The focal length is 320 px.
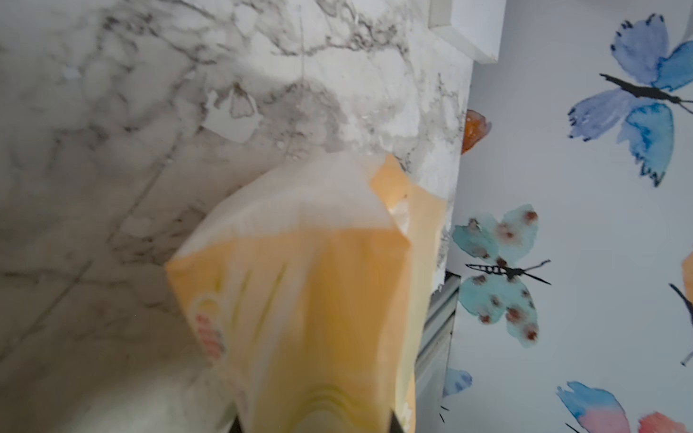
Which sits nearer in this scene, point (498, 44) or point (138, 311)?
point (138, 311)

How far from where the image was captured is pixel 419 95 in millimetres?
246

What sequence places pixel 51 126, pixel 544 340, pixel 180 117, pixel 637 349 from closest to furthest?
pixel 51 126 → pixel 180 117 → pixel 637 349 → pixel 544 340

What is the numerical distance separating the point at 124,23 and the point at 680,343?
0.485 meters

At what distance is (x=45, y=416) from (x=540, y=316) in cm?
44.8

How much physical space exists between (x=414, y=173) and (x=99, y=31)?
225 mm

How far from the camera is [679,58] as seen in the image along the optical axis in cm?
31.3

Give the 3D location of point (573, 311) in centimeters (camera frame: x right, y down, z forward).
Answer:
(24.6, 9.6, 38.7)

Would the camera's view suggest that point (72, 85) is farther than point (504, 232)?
No

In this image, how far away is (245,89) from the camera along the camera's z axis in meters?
0.115

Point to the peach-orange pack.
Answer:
(306, 299)

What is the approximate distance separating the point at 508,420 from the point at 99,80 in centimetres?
52.3

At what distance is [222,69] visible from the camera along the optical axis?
0.345 feet

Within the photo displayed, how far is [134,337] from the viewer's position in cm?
9.9

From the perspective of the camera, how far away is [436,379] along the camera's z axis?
0.437 meters

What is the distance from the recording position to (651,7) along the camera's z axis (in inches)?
12.35

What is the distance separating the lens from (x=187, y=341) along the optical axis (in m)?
0.117

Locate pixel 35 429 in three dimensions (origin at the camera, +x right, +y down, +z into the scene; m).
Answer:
(-0.085, 0.055, 0.082)
